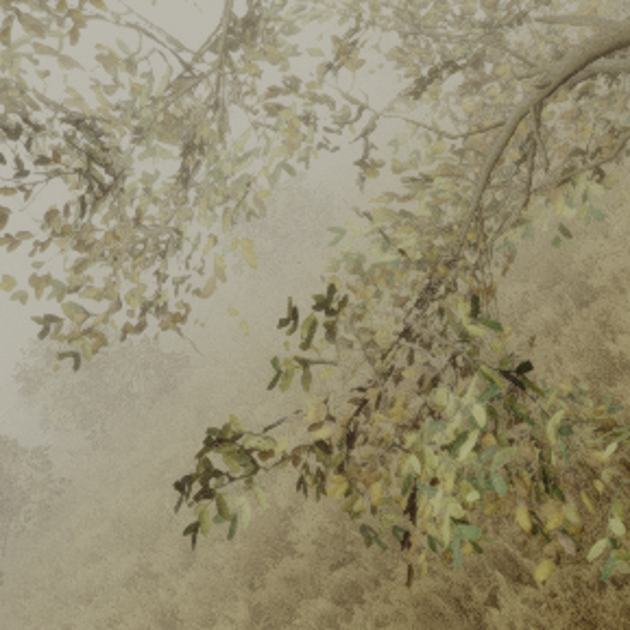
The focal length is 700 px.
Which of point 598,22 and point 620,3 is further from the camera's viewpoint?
point 620,3

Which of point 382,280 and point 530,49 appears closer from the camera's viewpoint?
point 382,280

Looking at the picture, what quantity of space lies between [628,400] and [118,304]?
3520 millimetres

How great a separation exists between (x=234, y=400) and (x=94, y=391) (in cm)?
590

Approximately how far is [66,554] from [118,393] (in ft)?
17.1

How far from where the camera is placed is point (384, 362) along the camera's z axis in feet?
13.3

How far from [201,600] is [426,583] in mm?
3449

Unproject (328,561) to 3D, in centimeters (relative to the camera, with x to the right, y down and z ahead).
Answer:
(14, 207, 659)

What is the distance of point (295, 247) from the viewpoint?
20884 mm

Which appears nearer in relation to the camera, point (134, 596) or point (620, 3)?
point (134, 596)

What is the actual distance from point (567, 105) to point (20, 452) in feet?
41.6

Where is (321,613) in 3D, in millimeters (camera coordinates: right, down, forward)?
(79, 2353, 6232)

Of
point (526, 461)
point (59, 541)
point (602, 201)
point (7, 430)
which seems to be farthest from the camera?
point (7, 430)

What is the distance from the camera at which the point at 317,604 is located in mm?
6285

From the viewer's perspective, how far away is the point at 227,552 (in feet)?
25.1

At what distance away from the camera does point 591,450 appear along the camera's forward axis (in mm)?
3448

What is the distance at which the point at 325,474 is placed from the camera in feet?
14.7

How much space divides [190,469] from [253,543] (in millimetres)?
4494

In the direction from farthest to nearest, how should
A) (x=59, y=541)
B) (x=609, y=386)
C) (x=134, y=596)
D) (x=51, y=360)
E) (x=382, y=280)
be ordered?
1. (x=51, y=360)
2. (x=59, y=541)
3. (x=134, y=596)
4. (x=609, y=386)
5. (x=382, y=280)

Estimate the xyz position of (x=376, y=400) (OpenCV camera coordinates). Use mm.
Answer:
(336, 419, 3855)

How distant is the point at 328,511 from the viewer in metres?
7.05

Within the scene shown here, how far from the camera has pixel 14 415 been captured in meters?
32.7
